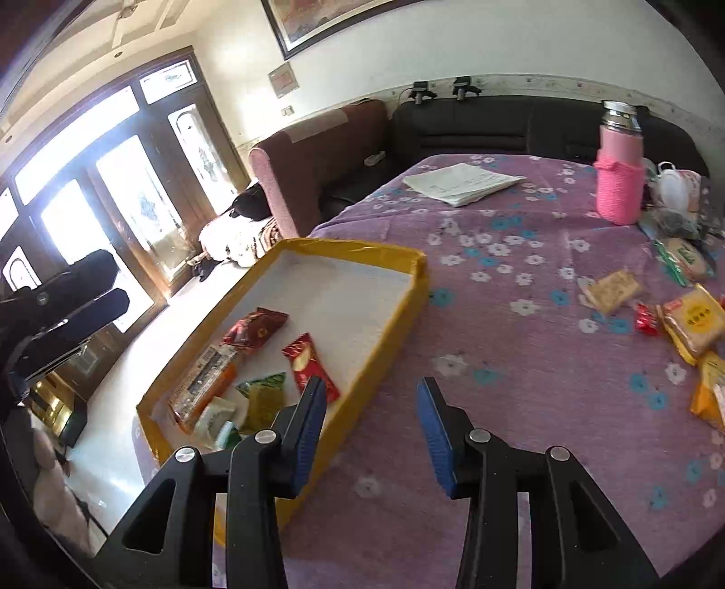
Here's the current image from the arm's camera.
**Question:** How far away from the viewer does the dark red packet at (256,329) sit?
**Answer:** 0.281 m

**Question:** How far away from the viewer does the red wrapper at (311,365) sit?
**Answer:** 0.251 m

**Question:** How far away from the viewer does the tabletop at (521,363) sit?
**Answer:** 0.207 m

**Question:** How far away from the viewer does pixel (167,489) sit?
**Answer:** 0.050 m

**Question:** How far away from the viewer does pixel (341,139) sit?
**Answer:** 1.338 m

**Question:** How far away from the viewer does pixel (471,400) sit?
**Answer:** 0.200 m

